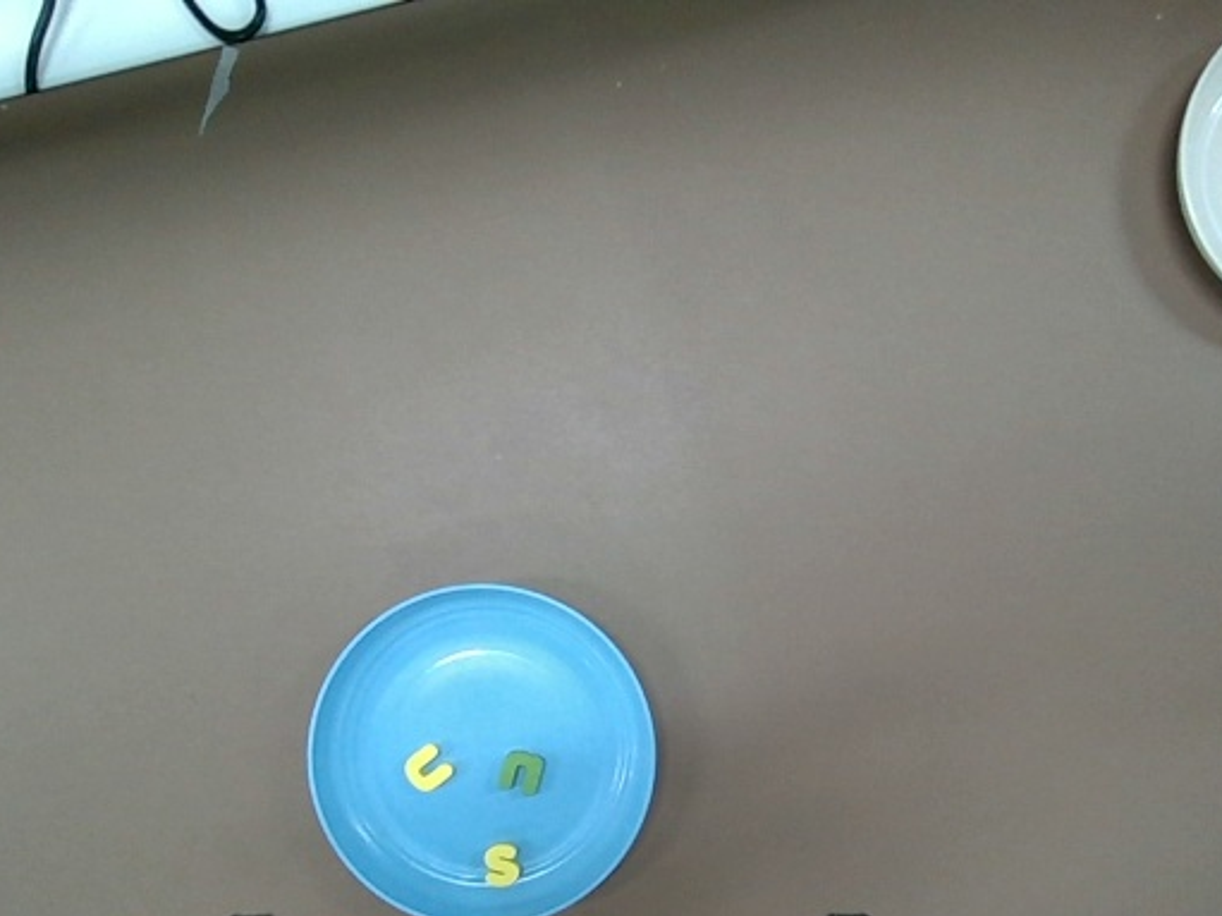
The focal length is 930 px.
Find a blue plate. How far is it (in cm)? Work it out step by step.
Position in the image: (491, 675)
Edge pixels: (309, 756), (654, 756)
Size in pixels = 654 - 309 = 345 px
True size ≈ 19.7 cm
Distance = focal length * true size / size in pixels = 930 * 19.7 / 345 = 53.1 cm
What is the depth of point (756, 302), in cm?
54.9
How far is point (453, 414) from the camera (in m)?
0.55
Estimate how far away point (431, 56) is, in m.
0.54
